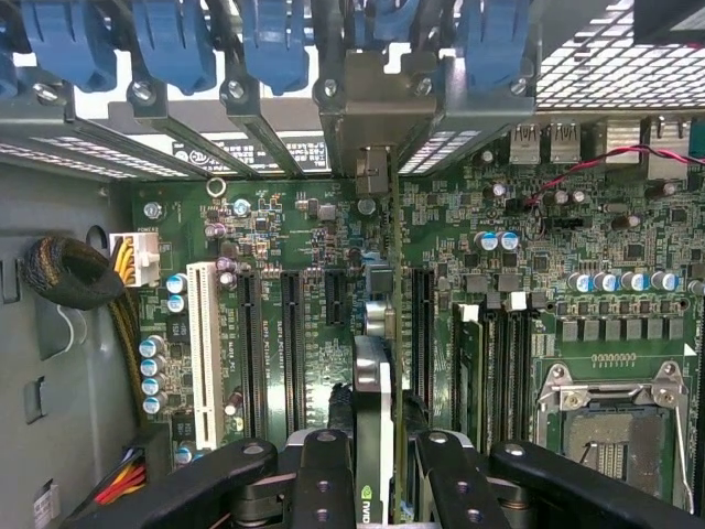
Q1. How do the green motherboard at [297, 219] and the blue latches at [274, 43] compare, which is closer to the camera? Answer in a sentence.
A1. The blue latches are in front.

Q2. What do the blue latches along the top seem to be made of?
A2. They seem to be made of plastic.

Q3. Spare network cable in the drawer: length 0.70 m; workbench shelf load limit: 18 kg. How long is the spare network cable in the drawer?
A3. 0.70 m

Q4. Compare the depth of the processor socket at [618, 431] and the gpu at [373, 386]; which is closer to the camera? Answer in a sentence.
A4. That would be the gpu.

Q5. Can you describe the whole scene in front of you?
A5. You are looking into an open computer case with a green motherboard full of slots, capacitors and connectors. Your black gripper is at the bottom, around a slim upright card with a green logo. Blue latches line the top, a bundle of cables runs along the left, and a processor socket sits at the lower right.

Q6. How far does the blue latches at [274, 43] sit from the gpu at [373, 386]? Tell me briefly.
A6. Around 9.6 cm, point to point.

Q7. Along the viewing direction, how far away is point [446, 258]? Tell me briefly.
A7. Somewhere near 20.6 cm.

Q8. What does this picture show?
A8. It shows the inside of an open computer case, with your black gripper at a slim card above a green motherboard.

